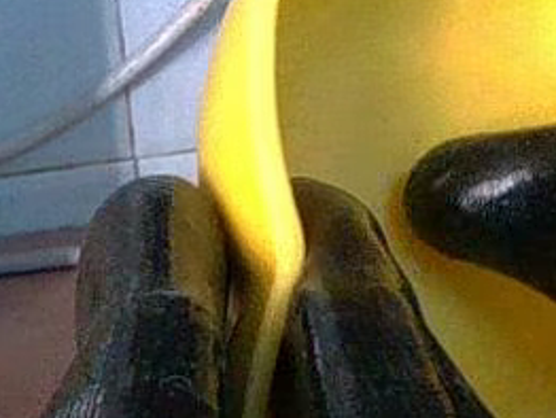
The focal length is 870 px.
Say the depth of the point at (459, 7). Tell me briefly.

The distance from the camera to the point at (459, 7) is 15.1 cm.

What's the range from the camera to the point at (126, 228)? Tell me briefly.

In camera coordinates, the point at (126, 228) has a depth of 8.6 cm.

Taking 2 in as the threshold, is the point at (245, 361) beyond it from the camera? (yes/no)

Yes.

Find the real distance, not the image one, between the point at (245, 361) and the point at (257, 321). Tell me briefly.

Measured point to point, the point at (245, 361) and the point at (257, 321) are 0.4 cm apart.

